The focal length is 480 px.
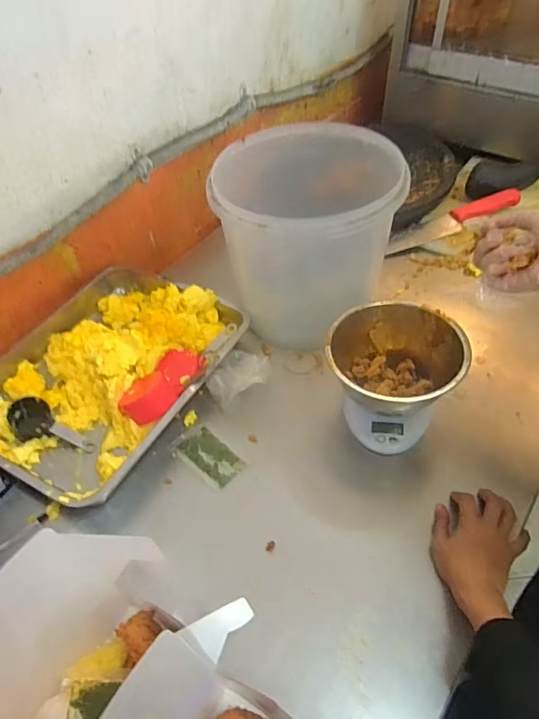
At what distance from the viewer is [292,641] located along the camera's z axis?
0.477 metres

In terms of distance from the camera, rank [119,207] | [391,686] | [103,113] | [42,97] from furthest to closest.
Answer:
[119,207]
[103,113]
[42,97]
[391,686]

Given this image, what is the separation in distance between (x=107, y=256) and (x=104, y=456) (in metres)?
0.380

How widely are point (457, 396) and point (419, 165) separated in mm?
542

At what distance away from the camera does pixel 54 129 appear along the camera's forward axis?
684 mm

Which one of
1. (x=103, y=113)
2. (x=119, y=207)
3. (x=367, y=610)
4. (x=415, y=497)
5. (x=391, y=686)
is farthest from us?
(x=119, y=207)

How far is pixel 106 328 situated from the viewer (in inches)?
30.32

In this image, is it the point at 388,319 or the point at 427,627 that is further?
the point at 388,319

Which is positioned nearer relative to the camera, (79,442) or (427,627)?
(427,627)

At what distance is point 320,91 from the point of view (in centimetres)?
108.3

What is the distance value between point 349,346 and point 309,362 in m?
0.086

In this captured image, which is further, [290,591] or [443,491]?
[443,491]

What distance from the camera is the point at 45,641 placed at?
1.377 ft

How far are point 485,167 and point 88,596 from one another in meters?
0.949

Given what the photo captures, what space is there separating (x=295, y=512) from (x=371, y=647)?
0.168 metres

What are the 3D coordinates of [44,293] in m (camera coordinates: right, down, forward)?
(-0.366, -0.103, 0.791)

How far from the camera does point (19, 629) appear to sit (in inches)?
15.41

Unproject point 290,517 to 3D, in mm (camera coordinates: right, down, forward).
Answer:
(25, 194, 570)

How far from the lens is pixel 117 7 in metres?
0.681

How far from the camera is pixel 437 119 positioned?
1.187 m

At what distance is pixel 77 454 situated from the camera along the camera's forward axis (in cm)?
64.1

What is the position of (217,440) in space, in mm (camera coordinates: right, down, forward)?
(-71, 113, 644)

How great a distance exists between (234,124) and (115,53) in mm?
257
